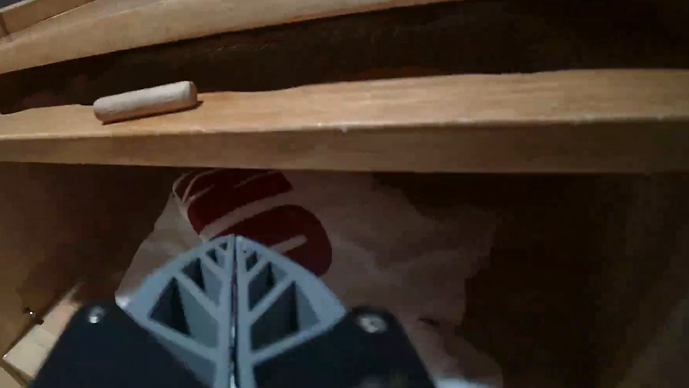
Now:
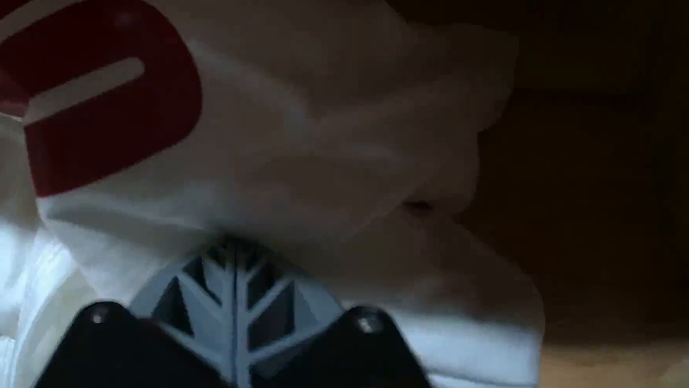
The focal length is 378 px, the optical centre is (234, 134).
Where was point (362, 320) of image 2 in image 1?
on the gripper
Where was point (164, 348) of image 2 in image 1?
on the gripper
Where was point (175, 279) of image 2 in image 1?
on the gripper
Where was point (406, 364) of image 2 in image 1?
on the gripper
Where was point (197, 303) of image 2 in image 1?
on the gripper
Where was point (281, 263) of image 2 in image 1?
on the gripper
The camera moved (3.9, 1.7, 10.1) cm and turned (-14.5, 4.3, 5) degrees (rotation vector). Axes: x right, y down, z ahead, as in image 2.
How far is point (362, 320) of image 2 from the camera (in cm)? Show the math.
Match in image 1: it moves with the camera, so can't triangulate
Depth ≈ 7.2 cm
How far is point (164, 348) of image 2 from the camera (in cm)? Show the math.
Match in image 1: it moves with the camera, so can't triangulate
Depth ≈ 6.8 cm
